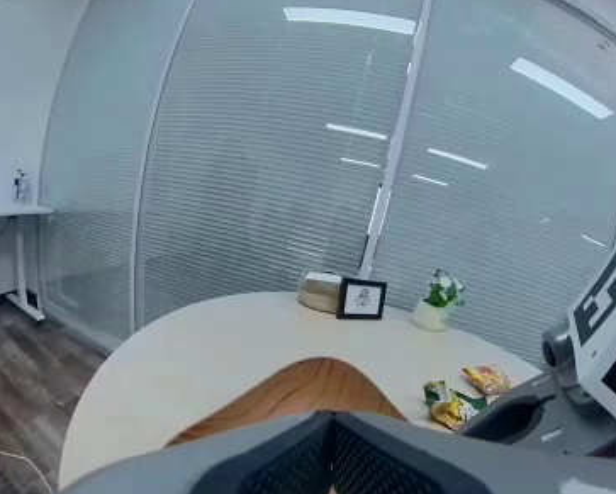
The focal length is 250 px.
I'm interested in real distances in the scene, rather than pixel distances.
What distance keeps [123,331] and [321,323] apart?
4.254ft

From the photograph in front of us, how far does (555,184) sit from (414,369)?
96.9cm

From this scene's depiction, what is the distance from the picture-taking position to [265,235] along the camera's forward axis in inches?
40.22

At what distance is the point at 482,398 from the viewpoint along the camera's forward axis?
35.6 centimetres

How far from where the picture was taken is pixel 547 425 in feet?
0.271

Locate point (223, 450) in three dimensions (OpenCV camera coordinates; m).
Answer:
(-0.028, 0.063, 0.064)

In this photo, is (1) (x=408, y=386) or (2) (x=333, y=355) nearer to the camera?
(1) (x=408, y=386)

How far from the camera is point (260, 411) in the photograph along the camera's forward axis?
0.717ft

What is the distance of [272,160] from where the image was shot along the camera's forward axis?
100.3cm

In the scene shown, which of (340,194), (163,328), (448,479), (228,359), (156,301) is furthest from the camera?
(156,301)

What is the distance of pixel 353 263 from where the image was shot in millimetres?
952

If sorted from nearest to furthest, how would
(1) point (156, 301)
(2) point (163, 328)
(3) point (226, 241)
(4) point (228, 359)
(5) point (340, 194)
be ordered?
(4) point (228, 359)
(2) point (163, 328)
(5) point (340, 194)
(3) point (226, 241)
(1) point (156, 301)

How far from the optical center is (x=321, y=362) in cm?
26.2

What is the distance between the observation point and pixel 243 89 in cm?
101.1

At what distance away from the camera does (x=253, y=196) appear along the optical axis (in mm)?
1025

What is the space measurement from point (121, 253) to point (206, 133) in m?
0.749

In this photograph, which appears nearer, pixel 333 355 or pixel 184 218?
pixel 333 355

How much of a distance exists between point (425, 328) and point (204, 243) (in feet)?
3.043

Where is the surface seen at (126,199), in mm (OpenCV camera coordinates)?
(-904, -261, 1162)

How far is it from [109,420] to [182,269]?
3.232ft

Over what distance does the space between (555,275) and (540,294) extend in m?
0.104

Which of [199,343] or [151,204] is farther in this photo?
[151,204]

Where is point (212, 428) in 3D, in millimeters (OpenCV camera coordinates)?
(-83, 149, 176)
